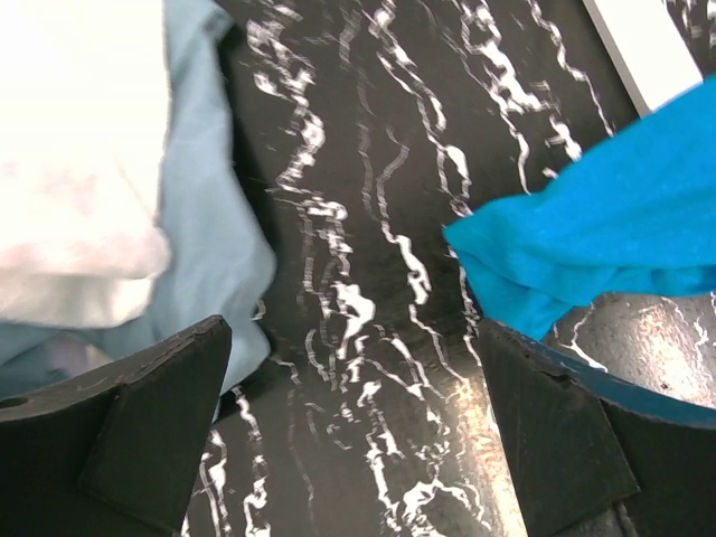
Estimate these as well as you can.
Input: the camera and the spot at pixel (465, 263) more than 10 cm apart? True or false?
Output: true
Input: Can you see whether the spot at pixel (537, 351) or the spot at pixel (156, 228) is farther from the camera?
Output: My answer is the spot at pixel (156, 228).
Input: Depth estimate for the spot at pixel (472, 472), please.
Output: About 28.5 cm.
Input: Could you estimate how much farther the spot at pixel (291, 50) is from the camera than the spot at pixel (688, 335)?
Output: 13.6 cm behind.
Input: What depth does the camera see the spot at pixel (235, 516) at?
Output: Somewhere near 35.3 cm.
